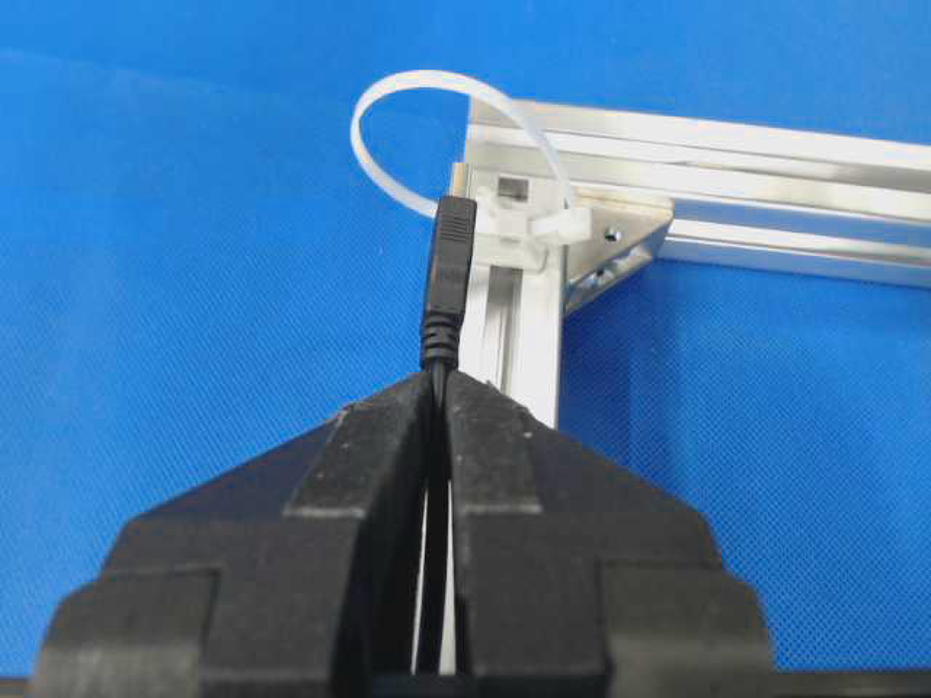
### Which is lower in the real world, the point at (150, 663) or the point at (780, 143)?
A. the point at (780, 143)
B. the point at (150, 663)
A.

